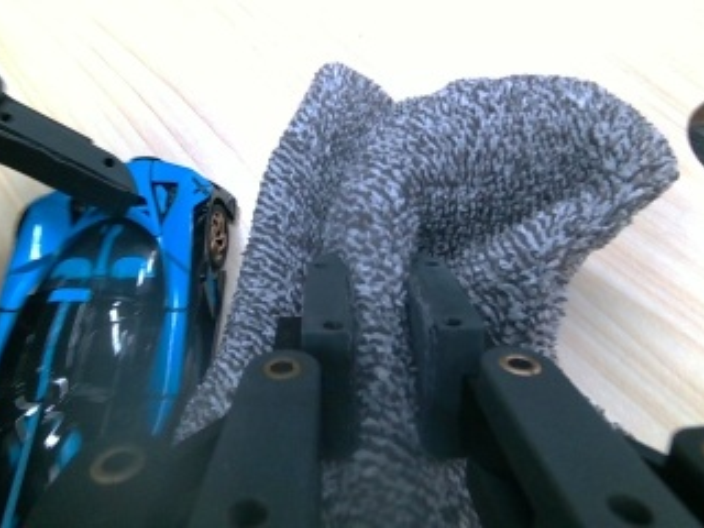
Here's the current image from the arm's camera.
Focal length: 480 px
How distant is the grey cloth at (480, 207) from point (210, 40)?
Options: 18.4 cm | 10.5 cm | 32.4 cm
18.4 cm
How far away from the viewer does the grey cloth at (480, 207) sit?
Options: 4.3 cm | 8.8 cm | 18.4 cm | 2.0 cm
8.8 cm
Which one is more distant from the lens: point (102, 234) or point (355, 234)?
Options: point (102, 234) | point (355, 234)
point (102, 234)
